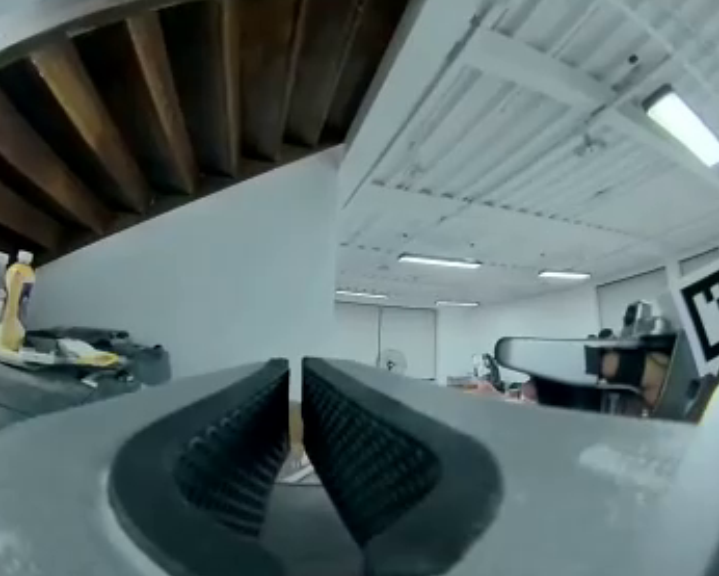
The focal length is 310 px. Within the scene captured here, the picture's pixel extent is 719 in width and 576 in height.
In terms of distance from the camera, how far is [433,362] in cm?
757.1

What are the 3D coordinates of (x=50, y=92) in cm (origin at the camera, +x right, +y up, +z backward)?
(-87.7, 51.5, -51.1)

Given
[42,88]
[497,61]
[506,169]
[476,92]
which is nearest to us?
[42,88]

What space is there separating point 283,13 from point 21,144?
1070 millimetres

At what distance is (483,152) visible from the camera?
91.13 inches

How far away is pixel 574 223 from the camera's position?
3.646 meters

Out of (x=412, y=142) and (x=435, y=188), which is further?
(x=435, y=188)

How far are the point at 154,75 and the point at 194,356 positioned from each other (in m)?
1.369

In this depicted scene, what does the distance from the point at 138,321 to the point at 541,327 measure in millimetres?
7416

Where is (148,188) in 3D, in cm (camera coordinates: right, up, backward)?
(-116.4, 51.2, -142.9)

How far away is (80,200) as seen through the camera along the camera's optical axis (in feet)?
3.569

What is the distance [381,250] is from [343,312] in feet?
8.812

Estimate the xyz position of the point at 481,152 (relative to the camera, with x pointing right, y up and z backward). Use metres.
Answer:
(0.999, 1.019, -2.315)

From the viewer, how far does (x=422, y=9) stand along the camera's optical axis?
0.899m

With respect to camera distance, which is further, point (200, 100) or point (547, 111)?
point (547, 111)

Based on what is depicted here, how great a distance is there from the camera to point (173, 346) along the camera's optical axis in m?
1.519

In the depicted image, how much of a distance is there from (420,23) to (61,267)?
2.207 m

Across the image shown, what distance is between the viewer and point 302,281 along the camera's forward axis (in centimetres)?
184.5

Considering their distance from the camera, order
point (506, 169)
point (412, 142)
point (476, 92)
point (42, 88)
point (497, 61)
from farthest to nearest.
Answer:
1. point (506, 169)
2. point (412, 142)
3. point (476, 92)
4. point (497, 61)
5. point (42, 88)

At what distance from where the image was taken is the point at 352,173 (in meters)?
2.187

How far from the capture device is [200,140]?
4.210ft

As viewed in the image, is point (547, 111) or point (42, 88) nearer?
point (42, 88)

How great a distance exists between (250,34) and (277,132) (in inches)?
25.33
